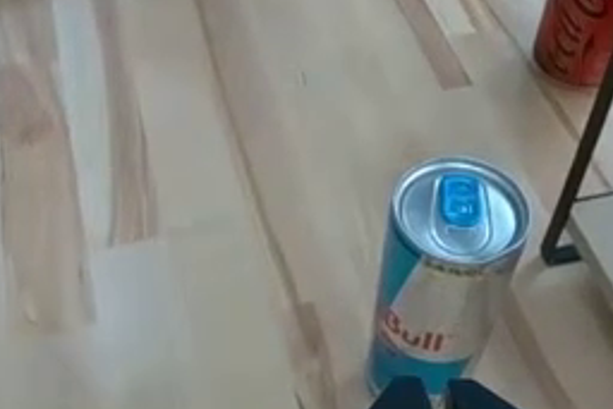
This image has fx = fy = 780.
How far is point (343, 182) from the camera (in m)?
0.471
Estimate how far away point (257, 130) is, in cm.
49.1
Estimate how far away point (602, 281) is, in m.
0.393
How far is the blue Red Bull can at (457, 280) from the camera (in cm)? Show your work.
Physical size ≈ 4.9 cm
Opposite edges: (382, 268), (508, 288)
Apparent size = √((508 - 382)² + (288 - 268)²) = 128 px
Distance from the camera = focal length × physical size / apparent size = 780 × 4.9 / 128 = 29.9 cm
